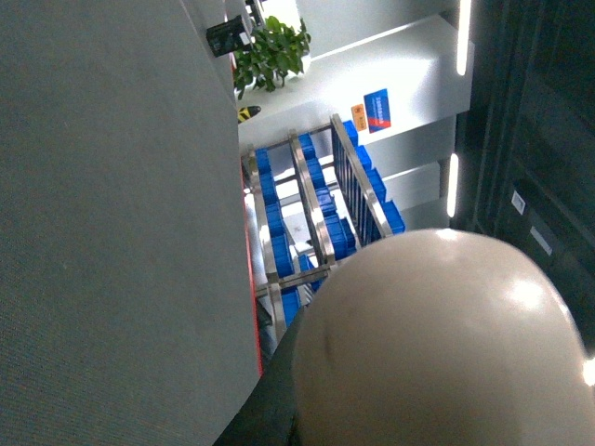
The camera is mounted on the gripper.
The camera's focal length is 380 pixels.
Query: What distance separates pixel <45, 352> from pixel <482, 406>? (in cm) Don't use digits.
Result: Twenty-nine centimetres
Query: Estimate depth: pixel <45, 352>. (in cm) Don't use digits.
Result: Twenty-six centimetres
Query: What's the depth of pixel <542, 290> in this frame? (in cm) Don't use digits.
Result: Seven centimetres
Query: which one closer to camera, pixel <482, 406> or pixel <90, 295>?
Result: Pixel <482, 406>
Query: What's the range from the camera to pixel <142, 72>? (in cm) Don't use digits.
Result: Sixty centimetres
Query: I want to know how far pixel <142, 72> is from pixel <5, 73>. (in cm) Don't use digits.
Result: Thirty-three centimetres
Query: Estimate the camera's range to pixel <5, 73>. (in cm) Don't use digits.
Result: Thirty-one centimetres
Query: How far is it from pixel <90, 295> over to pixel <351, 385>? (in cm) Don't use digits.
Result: Thirty-one centimetres
